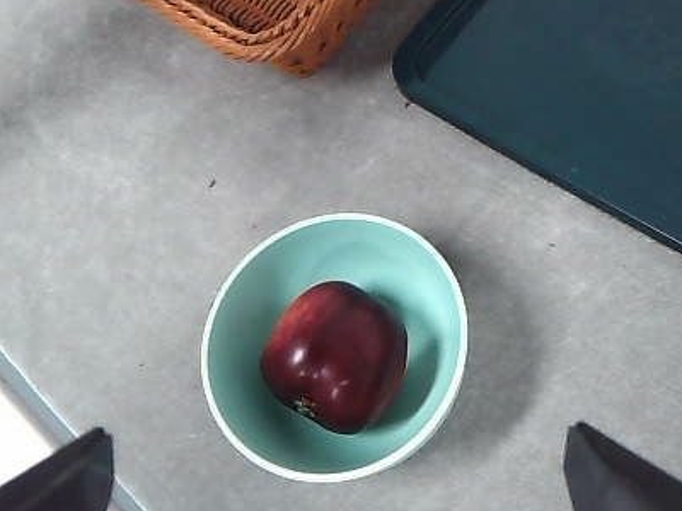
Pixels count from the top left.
Calculate the distance from the mint bowl at x=437, y=307 to the spot at pixel x=203, y=62.
Answer:
Close to 10in.
For this photo, is the spot at pixel x=65, y=396 or the mint bowl at x=437, y=307 closer to the camera?
Answer:
The mint bowl at x=437, y=307, it seems.
Looking at this photo, what's the depth of the spot at pixel x=520, y=67?
Answer:
I'd say 16in.
which of the spot at pixel x=152, y=38 and the spot at pixel x=485, y=177 does the camera see from farther away
Answer:
The more distant is the spot at pixel x=152, y=38.
how far away is the spot at pixel x=520, y=67 from the spot at pixel x=65, y=396
Answer:
Just about 12in.
